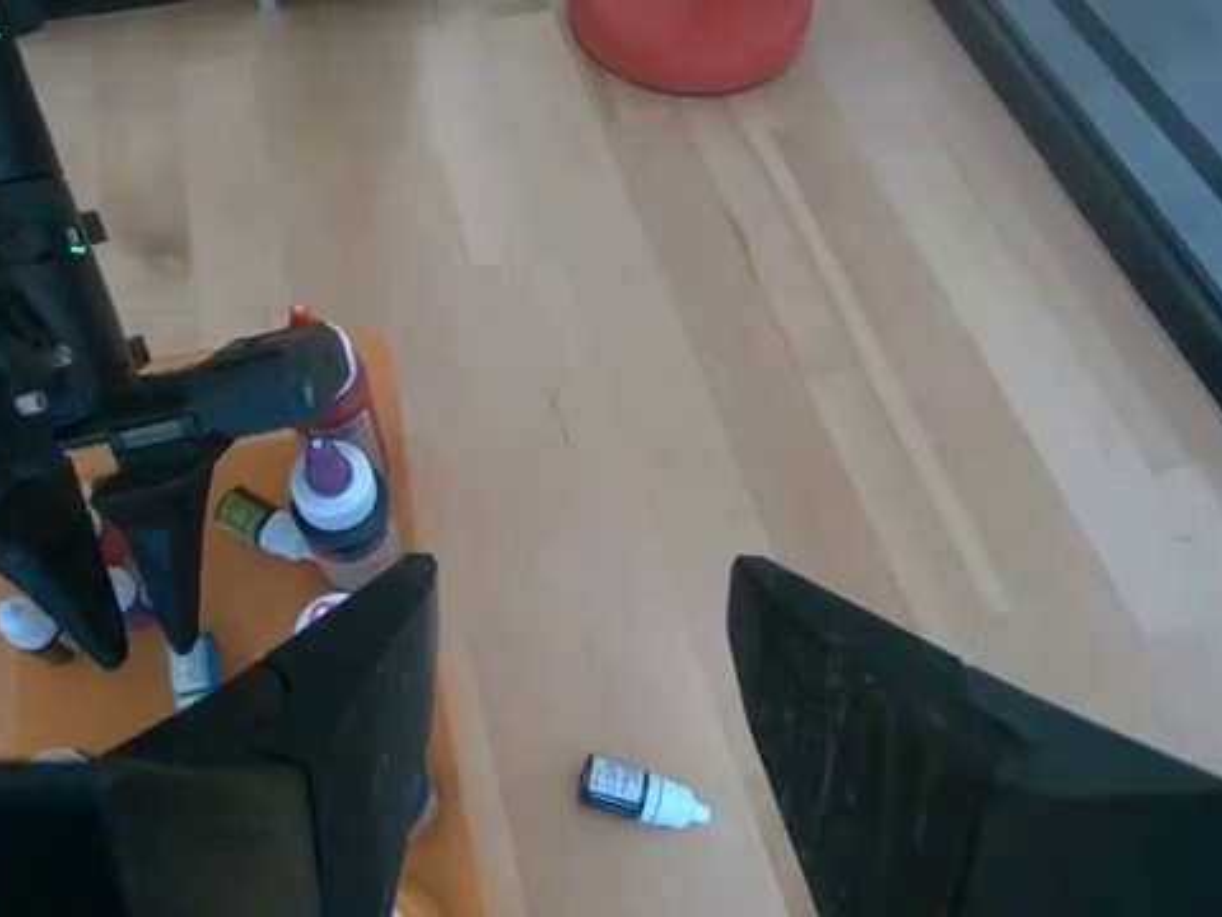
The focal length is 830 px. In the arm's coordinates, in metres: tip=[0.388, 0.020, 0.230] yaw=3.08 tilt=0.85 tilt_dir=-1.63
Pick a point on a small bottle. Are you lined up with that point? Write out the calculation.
Small bottle: pixel (627, 790)
Going straight down, the gripper lands at: (528, 799)
Offset right in the picture ≈ 0.036 m
Offset up in the picture ≈ 0.001 m
Picture right, in the arm's axes = (cos(yaw), sin(yaw)) = (cos(3.08), sin(3.08)) = (-0.998, 0.062)
Picture up, in the arm's axes = (-sin(yaw), cos(yaw)) = (-0.062, -0.998)
Move = offset right · picture right + offset up · picture up = 0.036 · (-0.998, 0.062) + 0.001 · (-0.062, -0.998) = (-0.036, 0.001) m
Goal = tip + move = (0.388, 0.020) + (-0.036, 0.001) = (0.352, 0.021) m
Distance to move = √((-0.036)² + 0.001²) = 0.036 m
Lined up (within 0.02 m)? 0.036 ≥ 0.02, so no
